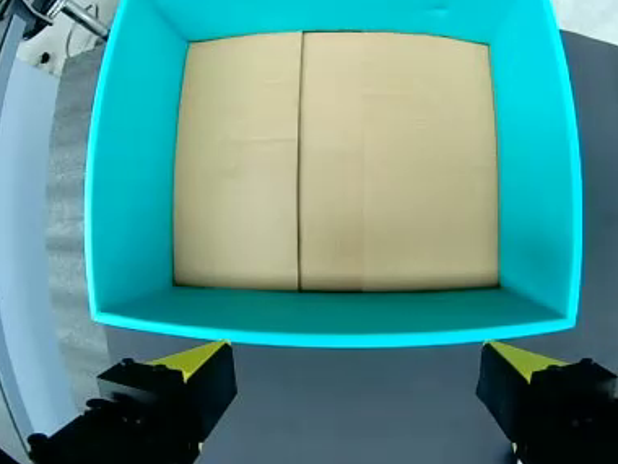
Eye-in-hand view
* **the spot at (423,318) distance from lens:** 237mm.
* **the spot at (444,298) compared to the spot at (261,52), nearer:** The spot at (444,298).
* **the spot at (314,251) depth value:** 346mm.
